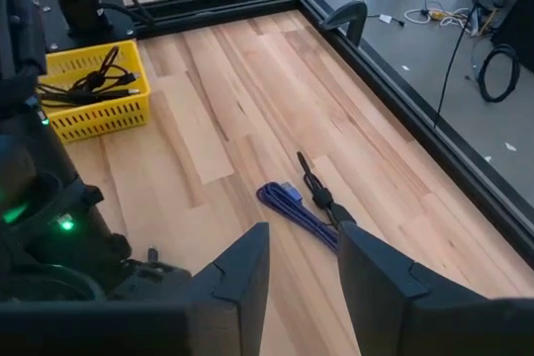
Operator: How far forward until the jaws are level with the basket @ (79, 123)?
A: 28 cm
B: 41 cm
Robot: A: 28 cm
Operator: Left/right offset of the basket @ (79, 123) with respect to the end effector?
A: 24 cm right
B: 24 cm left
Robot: B: 24 cm left
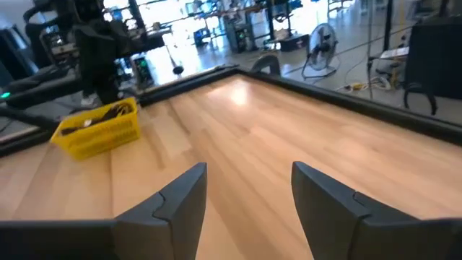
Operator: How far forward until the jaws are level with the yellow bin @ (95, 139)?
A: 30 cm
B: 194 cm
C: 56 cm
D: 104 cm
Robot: A: 30 cm
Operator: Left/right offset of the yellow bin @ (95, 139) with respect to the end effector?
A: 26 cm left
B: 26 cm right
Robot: A: 26 cm left
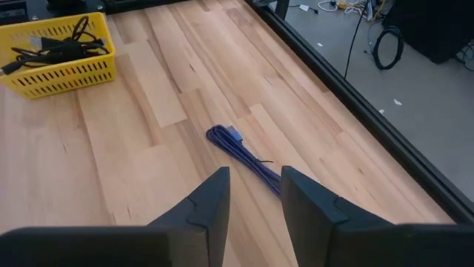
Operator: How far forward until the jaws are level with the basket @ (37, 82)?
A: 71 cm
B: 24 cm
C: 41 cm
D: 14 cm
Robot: B: 24 cm
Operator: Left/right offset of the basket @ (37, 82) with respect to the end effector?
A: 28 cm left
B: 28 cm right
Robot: A: 28 cm left
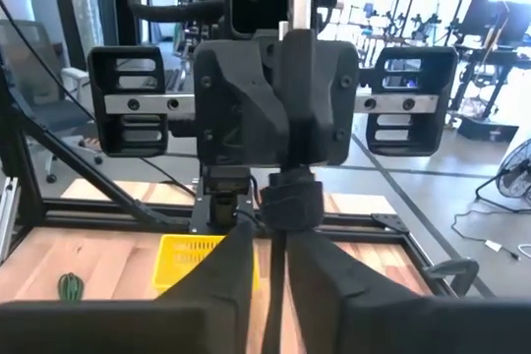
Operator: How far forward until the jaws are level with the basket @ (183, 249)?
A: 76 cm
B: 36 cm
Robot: B: 36 cm
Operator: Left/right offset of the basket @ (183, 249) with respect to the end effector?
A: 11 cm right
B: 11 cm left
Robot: B: 11 cm left
